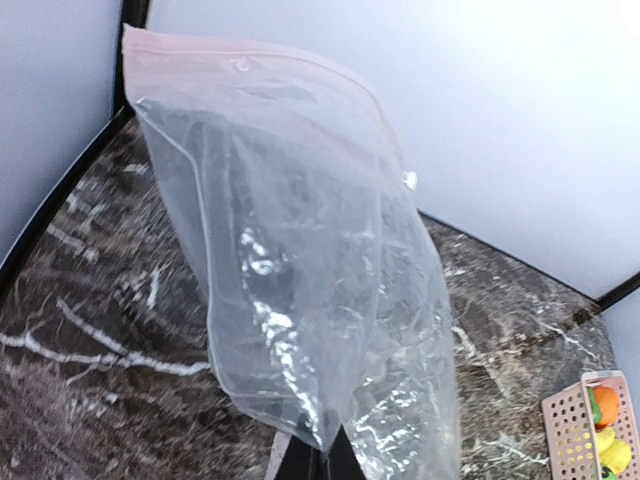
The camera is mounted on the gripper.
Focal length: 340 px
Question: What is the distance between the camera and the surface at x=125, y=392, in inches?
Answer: The camera is 9.0 in from the surface at x=125, y=392.

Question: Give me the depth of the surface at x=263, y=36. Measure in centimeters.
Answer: Maybe 37.4 cm.

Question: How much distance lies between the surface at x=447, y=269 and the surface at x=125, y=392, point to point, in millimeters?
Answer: I get 435 mm.

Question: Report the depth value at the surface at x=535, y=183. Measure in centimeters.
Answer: Somewhere near 48.7 cm.

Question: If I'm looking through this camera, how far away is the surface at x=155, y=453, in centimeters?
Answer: Looks like 21.2 cm.

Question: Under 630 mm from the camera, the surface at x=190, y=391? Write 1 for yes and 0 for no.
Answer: 1

